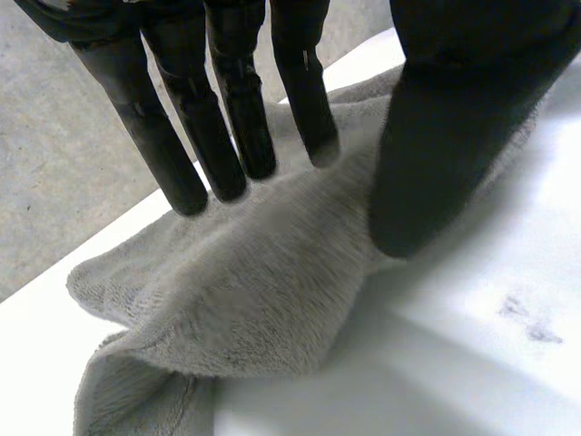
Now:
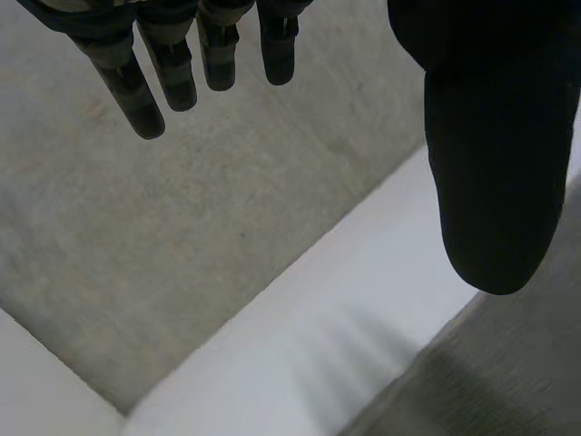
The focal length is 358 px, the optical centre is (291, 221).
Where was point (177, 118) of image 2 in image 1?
out of view
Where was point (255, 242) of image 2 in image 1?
[43, 217]
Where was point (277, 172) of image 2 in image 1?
[72, 145]
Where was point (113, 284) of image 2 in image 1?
out of view
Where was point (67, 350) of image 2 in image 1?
out of view
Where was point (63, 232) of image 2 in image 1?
out of view
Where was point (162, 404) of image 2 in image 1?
out of view
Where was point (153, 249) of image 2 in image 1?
out of view
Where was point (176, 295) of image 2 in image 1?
out of view
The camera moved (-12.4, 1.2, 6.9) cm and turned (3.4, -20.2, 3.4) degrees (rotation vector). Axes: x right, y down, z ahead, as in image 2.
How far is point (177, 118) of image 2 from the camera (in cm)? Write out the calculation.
In image 1: out of view, so can't triangulate
Depth ≈ 59.9 cm
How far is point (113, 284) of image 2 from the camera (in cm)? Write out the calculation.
In image 1: out of view, so can't triangulate
Depth ≈ 59.8 cm
